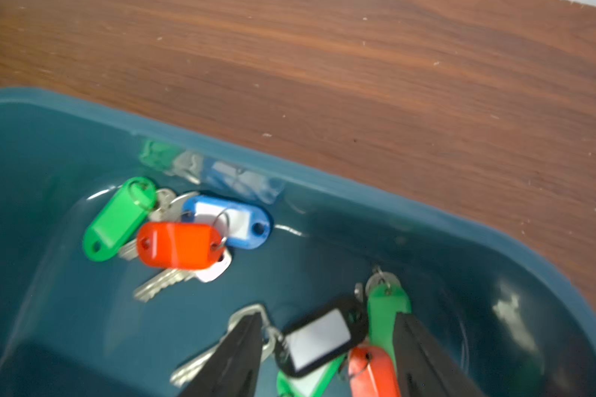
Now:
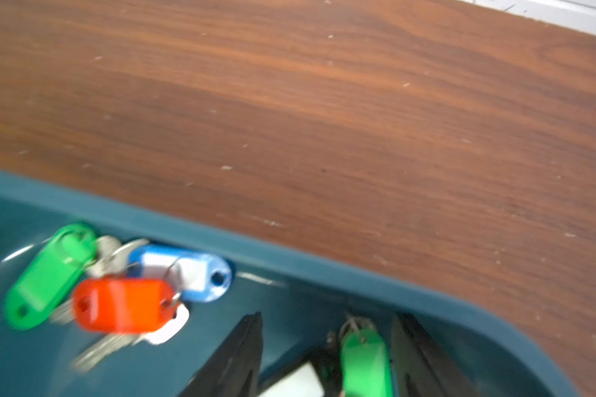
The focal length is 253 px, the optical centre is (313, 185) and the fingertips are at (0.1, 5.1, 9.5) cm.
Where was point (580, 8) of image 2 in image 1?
out of view
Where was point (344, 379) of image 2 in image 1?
[370, 325]
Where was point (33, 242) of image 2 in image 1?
[105, 190]
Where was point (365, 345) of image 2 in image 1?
[389, 297]
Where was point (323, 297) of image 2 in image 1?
[352, 252]
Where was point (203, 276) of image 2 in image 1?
[246, 226]
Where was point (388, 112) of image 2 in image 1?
[418, 88]
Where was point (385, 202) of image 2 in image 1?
[412, 171]
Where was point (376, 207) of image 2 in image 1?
[404, 175]
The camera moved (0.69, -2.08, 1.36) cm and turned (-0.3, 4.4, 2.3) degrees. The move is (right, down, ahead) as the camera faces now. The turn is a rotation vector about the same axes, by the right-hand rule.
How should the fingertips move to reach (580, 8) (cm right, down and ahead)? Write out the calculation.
Match in image 1: out of view, so can't triangulate
Depth by eye: about 17.8 cm
Right of the camera: about 18.8 cm
Down from the camera: about -11.7 cm
Offset = (right, down, depth) - fingertips = (18.8, -11.7, 17.8) - (0.1, 5.1, 9.5) = (18.7, -16.8, 8.3) cm
Between the fingers? no
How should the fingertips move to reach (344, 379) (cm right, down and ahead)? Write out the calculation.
Match in image 1: (370, 325)
Lens distortion: small
With the camera's turn undone = (370, 325) rotated by (0.3, -4.4, -2.3) degrees = (355, 319)
Shift in y = 319 - 379 = -60 px
Pixels from centre = 319 - 185 = 134 px
Depth = (focal length * move down - pixels from centre * move ahead) / shift = (253 * (-2.08) - 134 * 1.36) / (-60) = (-526.24 - 182.24) / (-60) = -708.48 / (-60) = 11.8 cm
Right of the camera: about 1.4 cm
Down from the camera: about 8.5 cm
Offset = (right, down, depth) - fingertips = (1.4, 8.5, 11.8) - (0.1, 5.1, 9.5) = (1.3, 3.4, 2.3) cm
Between the fingers? no
